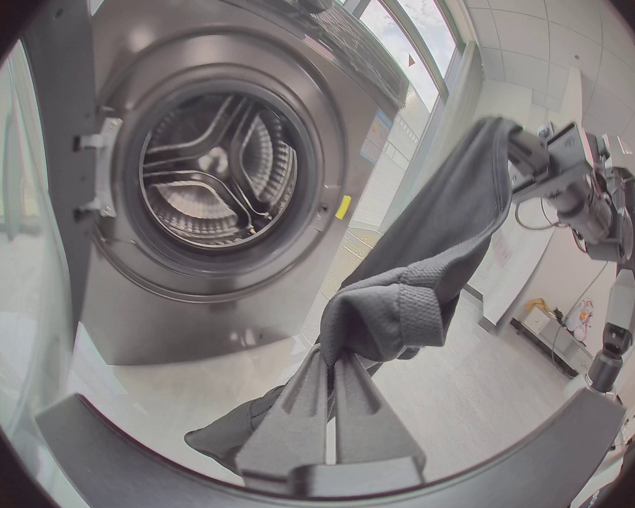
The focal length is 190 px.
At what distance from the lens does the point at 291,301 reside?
487 mm

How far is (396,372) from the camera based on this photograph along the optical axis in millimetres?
607

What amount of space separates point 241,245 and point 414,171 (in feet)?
6.29

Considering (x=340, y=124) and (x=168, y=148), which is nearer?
(x=340, y=124)

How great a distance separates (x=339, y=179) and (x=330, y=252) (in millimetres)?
182

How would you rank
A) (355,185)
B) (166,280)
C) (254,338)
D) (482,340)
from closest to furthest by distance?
(166,280) < (355,185) < (254,338) < (482,340)

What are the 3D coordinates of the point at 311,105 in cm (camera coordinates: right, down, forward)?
(-1.2, -24.1, 24.9)

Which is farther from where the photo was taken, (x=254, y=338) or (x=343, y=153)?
(x=254, y=338)

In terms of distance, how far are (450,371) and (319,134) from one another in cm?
106.9

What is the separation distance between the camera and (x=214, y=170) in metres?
0.45

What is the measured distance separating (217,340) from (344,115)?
569 mm

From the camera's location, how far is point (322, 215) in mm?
390

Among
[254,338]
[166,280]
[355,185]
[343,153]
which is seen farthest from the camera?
[254,338]

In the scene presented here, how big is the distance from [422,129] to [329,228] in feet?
6.39

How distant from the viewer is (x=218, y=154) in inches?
17.06

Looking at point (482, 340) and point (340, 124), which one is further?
point (482, 340)

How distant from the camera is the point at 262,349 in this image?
0.53 metres

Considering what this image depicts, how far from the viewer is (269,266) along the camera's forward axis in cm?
38.9

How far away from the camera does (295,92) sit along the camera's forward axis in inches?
8.87

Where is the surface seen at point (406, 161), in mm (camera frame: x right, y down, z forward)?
(919, -953, 1651)

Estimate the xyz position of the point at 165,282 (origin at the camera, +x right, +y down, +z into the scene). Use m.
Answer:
(-0.268, 0.053, 0.272)

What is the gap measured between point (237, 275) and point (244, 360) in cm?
29.8

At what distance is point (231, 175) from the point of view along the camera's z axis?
0.49 meters
